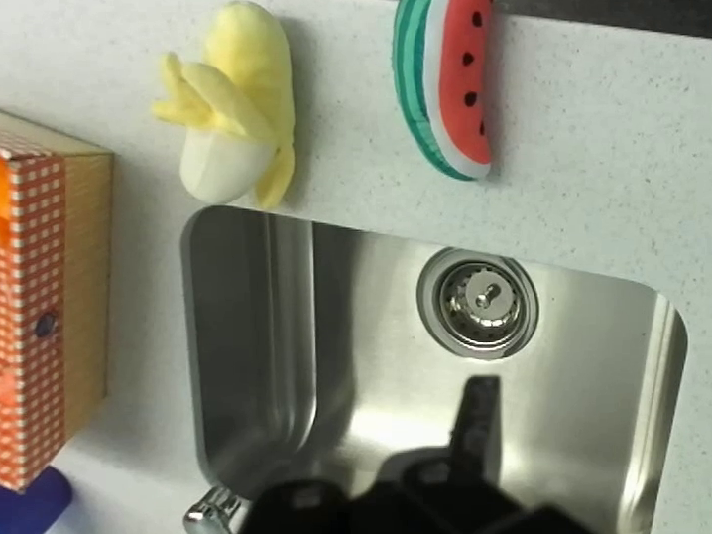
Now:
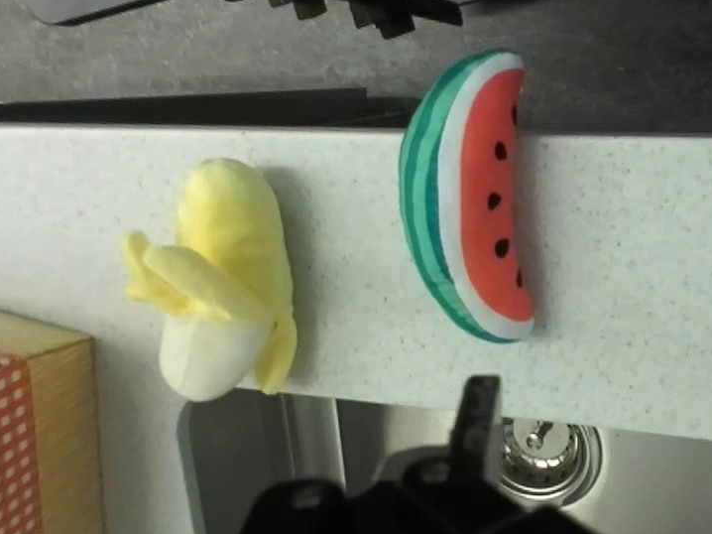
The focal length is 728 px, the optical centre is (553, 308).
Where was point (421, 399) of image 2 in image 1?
[392, 228]
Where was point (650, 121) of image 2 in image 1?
hidden
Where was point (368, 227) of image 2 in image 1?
[362, 77]
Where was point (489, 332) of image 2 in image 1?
[453, 167]
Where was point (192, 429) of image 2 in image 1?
[193, 237]
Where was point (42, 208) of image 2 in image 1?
[78, 33]
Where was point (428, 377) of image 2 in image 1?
[400, 210]
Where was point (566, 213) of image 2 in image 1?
[525, 81]
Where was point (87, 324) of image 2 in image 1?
[109, 141]
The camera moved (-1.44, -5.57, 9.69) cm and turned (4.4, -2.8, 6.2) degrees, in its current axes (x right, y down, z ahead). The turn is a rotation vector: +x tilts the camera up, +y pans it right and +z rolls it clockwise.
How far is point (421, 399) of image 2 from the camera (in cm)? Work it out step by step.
Same point in image 1: (392, 228)
Lens distortion: small
Corrected for the turn = (392, 228) rotated by (-4.4, 2.8, -6.2) degrees = (425, 300)
Disparity in y = 300 - 399 = -99 px
Pixels from centre = 300 - 308 = -8 px
Depth = (focal length × move down - pixels from centre × move ahead) / disparity = (728 × (-5.57) - (-8) × 9.69) / (-99) = (-4054.96 - (-77.52)) / (-99) = -3977.44 / (-99) = 40.2 cm
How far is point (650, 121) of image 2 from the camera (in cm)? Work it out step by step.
Same point in image 1: hidden, so can't triangulate
Estimated depth ≈ 113.7 cm
